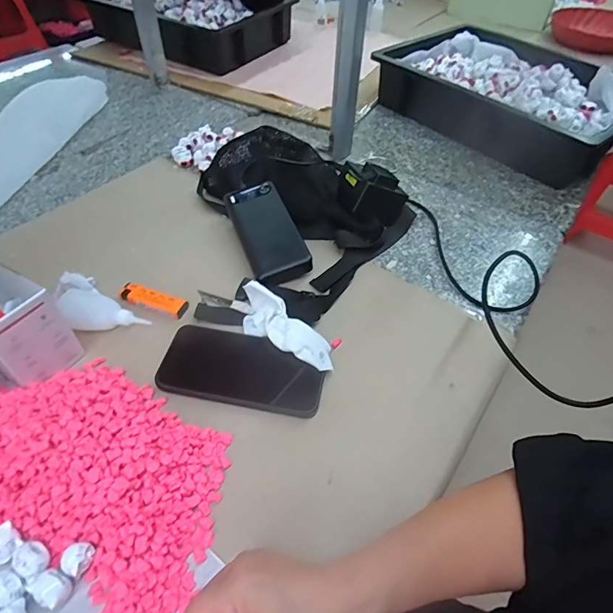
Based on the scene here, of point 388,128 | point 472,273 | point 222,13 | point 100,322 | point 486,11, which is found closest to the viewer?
point 100,322

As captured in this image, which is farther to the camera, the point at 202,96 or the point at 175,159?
the point at 202,96

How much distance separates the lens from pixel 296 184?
0.570 metres

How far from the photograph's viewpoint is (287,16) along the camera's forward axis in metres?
1.028

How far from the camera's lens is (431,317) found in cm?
47.8

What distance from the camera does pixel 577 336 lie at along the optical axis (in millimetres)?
1449

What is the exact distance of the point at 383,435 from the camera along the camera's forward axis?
0.396 metres

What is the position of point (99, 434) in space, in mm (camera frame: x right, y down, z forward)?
(-173, 107, 344)

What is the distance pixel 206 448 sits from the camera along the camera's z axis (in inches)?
14.47

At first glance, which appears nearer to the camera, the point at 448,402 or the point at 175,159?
the point at 448,402

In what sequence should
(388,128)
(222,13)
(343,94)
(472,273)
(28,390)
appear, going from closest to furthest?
1. (28,390)
2. (472,273)
3. (343,94)
4. (388,128)
5. (222,13)

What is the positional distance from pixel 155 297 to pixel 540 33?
1.393 meters

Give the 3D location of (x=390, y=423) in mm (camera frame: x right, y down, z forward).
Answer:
(83, 115, 402)

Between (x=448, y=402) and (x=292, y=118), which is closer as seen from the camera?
(x=448, y=402)

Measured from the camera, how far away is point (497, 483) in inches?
12.49

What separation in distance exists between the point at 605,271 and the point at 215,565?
1.891 m

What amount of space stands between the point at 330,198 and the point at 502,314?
257mm

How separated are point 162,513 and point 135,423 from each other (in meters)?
0.081

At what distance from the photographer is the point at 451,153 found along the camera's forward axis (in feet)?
2.469

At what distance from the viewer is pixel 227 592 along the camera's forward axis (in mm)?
242

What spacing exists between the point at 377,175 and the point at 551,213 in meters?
0.304

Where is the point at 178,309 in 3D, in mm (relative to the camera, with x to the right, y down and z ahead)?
(-146, 3, 468)

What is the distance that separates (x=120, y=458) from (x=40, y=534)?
0.247ft
